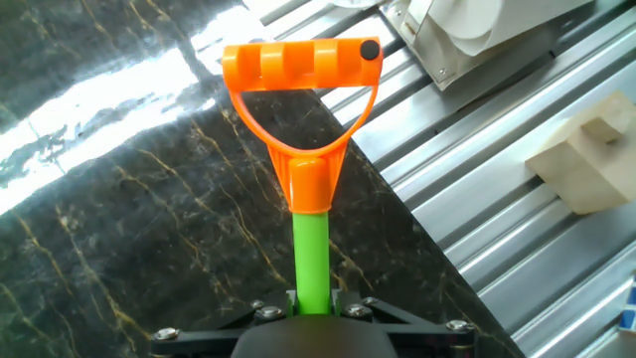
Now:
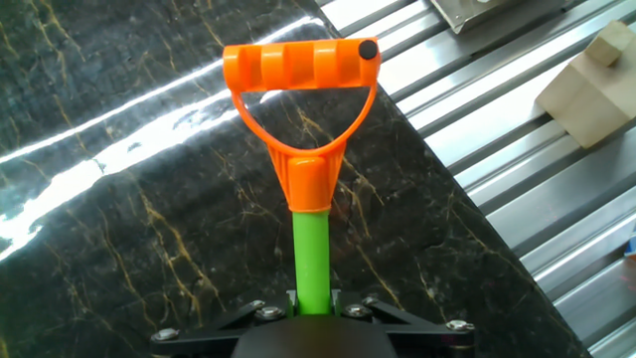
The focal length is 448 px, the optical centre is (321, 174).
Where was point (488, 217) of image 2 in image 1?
[481, 296]
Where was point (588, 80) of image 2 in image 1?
[585, 159]
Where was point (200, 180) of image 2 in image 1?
[172, 273]
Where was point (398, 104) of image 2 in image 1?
[383, 173]
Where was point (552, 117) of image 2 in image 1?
[543, 181]
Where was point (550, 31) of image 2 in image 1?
[540, 79]
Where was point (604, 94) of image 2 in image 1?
[602, 175]
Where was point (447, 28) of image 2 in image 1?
[430, 82]
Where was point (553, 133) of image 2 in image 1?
[545, 198]
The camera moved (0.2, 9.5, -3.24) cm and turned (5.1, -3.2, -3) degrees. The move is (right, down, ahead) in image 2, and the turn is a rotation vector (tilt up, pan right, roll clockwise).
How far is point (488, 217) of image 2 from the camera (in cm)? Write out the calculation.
Match in image 1: (481, 296)
Lens distortion: small
Corrected for the turn = (481, 296) rotated by (-5.1, 3.2, 3) degrees = (507, 353)
Disparity in y = 353 − 217 = 136 px
Pixels from centre = 353 − 174 = 179 px
Depth = (focal length × move down − pixels from centre × move ahead) / disparity = (448 × 9.5 − 179 × (-3.24)) / 136 = (4256 − (-579.96)) / 136 = 4835.96 / 136 = 35.6 cm
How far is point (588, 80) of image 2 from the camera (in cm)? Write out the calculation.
Match in image 1: (585, 159)
Lens distortion: small
Corrected for the turn = (585, 159) rotated by (-5.1, 3.2, 3) degrees = (620, 214)
Disparity in y = 214 − 80 = 134 px
Pixels from centre = 214 − 174 = 40 px
Depth = (focal length × move down − pixels from centre × move ahead) / disparity = (448 × 9.5 − 40 × (-3.24)) / 134 = (4256 − (-129.6)) / 134 = 4385.6 / 134 = 32.7 cm
